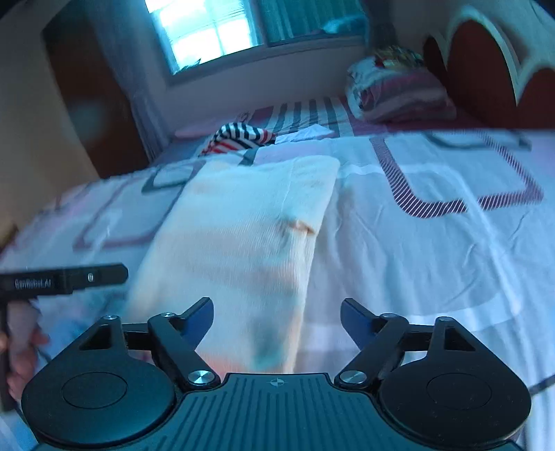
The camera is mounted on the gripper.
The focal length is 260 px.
Is the wooden wardrobe @ column 90, row 97 more than 300 centimetres from where the picture was taken? Return a boolean. false
Pixel column 438, row 197 is how far from the camera? approximately 25.9 centimetres
Is pixel column 104, row 182 nearer to the point the photo was taken from than pixel column 255, row 346? Return a boolean. false
Which is the more distant of pixel column 303, row 283 and pixel column 129, row 156? pixel column 129, row 156
Which object, pixel column 461, row 170 or pixel column 265, row 102, has more distance to the camera? pixel column 265, row 102
How far is pixel column 438, row 197 located from the wooden wardrobe @ column 90, row 97? approximately 263.6 centimetres
I want to know how far pixel column 104, row 182 is from pixel column 303, row 283. approximately 67.6 centimetres
